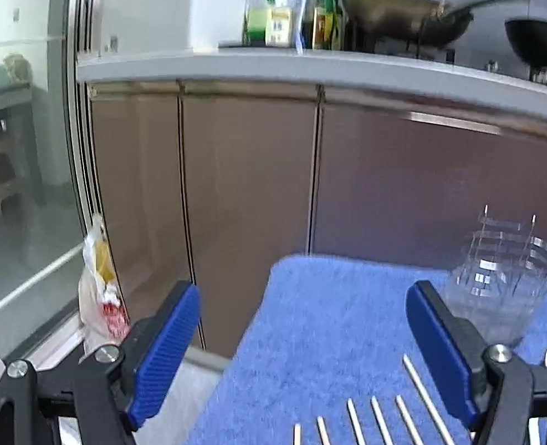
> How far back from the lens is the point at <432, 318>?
0.091 m.
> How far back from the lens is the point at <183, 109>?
0.573 m.
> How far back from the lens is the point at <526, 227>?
0.457 m.
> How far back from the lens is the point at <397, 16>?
0.573 m.
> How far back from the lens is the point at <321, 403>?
0.326 m.
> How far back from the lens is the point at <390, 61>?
0.424 m.
